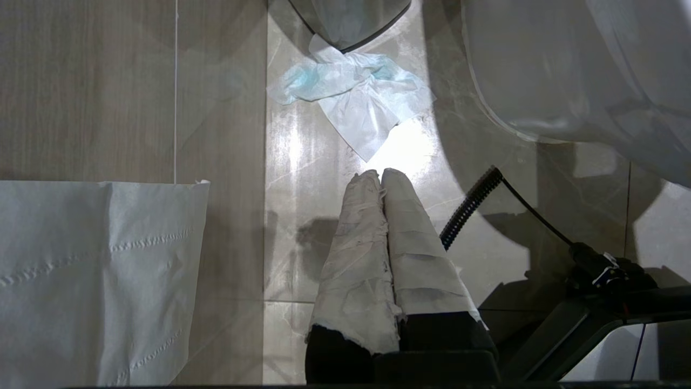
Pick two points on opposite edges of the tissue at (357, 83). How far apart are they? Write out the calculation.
Actual size ~ 14.0 cm
Edges: (331, 123), (377, 54)
Size in the image = sqrt((377 - 331)**2 + (123 - 54)**2) = 83 px
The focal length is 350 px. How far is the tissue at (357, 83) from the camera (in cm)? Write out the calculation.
Distance = focal length * actual size / size in the image = 350 * 14.0 / 83 = 59.0 cm
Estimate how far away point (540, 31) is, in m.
0.39
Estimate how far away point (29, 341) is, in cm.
8.8
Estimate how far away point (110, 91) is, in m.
0.25
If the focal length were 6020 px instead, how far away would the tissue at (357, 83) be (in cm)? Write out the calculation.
Distance = focal length * actual size / size in the image = 6020 * 14.0 / 83 = 1015.4 cm
